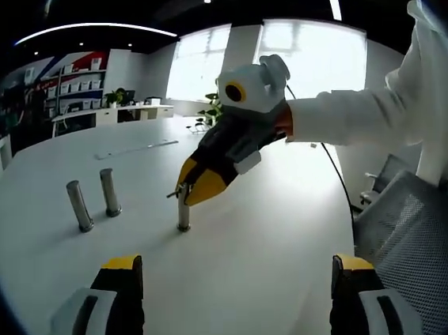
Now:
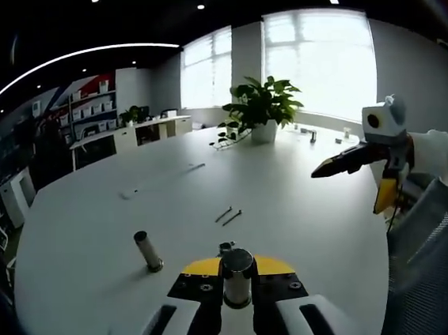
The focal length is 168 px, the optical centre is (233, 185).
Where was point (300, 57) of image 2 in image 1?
[292, 64]
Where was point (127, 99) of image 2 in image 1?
[115, 80]
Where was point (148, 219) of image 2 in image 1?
[115, 175]
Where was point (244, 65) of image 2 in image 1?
[236, 64]
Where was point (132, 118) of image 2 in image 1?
[116, 100]
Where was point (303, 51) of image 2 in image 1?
[296, 60]
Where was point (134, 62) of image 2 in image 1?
[130, 45]
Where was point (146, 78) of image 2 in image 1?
[137, 62]
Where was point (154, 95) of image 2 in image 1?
[143, 80]
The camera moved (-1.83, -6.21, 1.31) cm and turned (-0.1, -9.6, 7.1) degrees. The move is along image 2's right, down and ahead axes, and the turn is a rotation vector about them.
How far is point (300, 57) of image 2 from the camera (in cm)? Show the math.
Match in image 1: (292, 64)
Lens distortion: too large to triangulate
Depth ~ 179.4 cm
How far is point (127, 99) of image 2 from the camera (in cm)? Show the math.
Match in image 1: (115, 80)
Lens distortion: too large to triangulate
Depth ~ 378.9 cm
